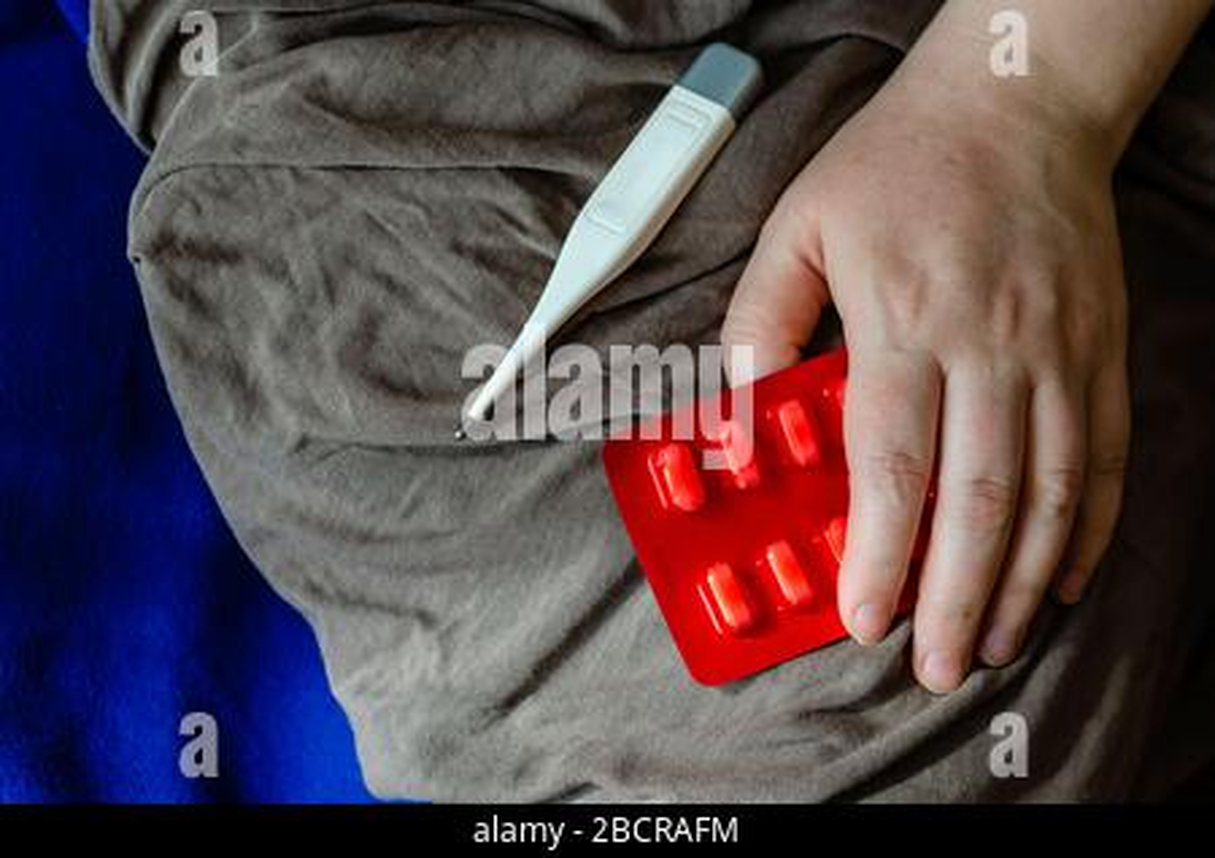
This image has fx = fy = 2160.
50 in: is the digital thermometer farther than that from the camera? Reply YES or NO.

NO

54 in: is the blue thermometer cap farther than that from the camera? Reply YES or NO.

NO

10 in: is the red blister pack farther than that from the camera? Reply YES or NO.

YES

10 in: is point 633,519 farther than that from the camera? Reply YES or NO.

YES

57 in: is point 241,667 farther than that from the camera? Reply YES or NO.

NO

